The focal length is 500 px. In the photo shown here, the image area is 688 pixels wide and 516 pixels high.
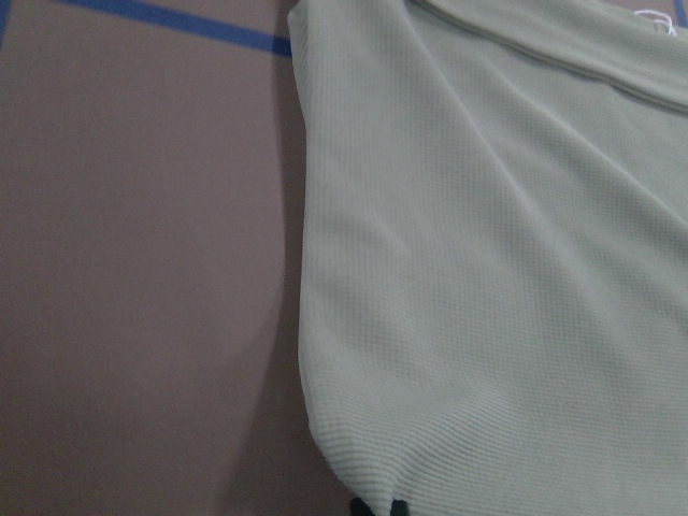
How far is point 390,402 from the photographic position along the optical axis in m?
0.184

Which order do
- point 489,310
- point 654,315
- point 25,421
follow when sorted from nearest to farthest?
point 25,421 → point 489,310 → point 654,315

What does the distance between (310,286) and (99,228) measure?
8.1 centimetres

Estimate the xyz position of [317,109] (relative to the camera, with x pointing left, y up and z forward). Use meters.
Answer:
(0.012, 0.068, 0.223)

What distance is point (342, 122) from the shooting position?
0.226m

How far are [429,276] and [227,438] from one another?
10.6 centimetres

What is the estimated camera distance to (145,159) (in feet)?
0.645

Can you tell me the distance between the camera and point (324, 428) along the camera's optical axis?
0.167m

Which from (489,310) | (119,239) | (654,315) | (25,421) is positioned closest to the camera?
(25,421)

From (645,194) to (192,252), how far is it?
0.782 ft

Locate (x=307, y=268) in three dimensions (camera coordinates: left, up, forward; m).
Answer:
(0.015, -0.003, 0.199)

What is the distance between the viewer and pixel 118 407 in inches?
6.64

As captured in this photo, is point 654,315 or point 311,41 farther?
point 654,315

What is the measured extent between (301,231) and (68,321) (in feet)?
0.302

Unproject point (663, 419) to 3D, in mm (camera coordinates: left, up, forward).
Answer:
(-154, -77, 240)

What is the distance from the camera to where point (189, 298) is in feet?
0.613

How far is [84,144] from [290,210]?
0.271ft

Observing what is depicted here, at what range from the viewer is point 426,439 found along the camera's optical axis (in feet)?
0.585

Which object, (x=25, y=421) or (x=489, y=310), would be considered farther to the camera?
(x=489, y=310)

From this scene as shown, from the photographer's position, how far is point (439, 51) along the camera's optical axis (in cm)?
26.2

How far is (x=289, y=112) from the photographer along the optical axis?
225 millimetres

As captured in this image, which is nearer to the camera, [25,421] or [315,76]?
[25,421]

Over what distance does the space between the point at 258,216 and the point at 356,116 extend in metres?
0.067
